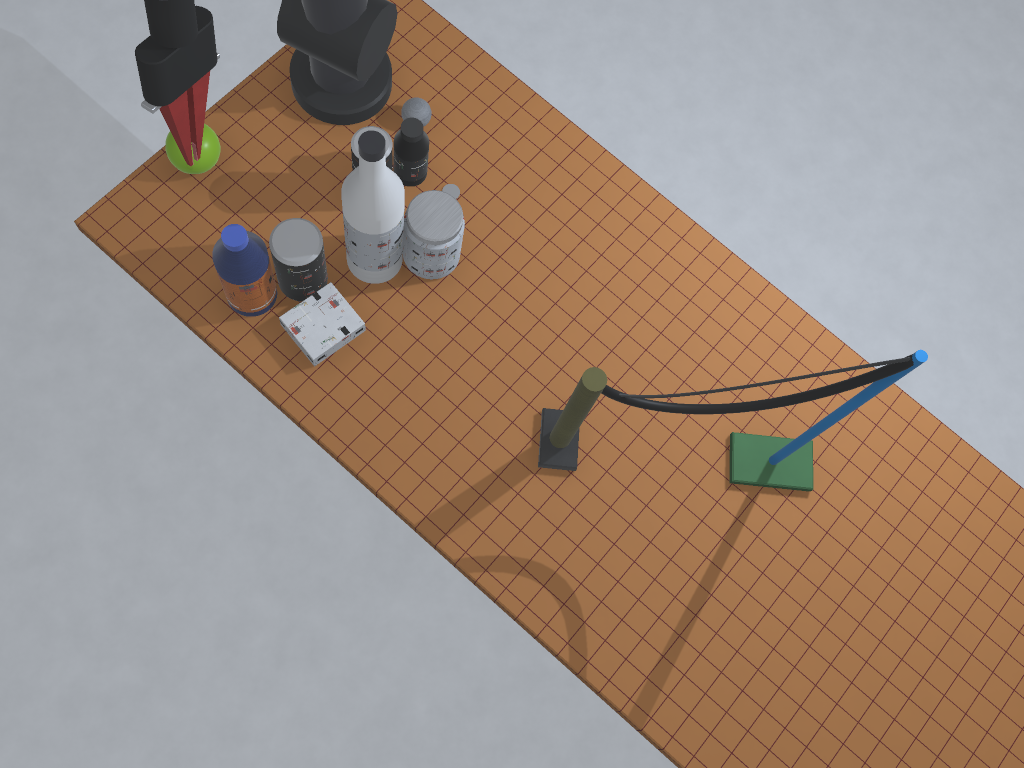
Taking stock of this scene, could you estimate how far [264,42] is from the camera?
2.377 m

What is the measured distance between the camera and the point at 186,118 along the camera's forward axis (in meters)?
1.118

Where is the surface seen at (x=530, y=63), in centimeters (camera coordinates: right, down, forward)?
(4.3, -74.0, 243.8)

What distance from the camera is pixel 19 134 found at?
223.9 cm

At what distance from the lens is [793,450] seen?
1.331 m

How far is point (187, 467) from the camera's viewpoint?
2.059 m

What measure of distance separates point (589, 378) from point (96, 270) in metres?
1.397

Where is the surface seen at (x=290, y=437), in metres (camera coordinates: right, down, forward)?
(-0.441, 0.106, 2.101)

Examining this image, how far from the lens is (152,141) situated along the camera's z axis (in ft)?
7.445

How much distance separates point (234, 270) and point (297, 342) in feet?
0.470

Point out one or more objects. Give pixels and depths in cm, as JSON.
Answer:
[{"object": "box", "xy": [322, 324], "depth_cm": 138.0}]

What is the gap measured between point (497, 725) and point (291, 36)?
1.271 m

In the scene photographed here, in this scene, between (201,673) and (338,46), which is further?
(201,673)

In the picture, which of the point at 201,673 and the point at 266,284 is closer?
the point at 266,284

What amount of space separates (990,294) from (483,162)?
1.424m

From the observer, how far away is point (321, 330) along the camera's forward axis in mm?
1378

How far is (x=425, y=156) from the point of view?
4.690ft

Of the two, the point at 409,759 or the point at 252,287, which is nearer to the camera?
the point at 252,287
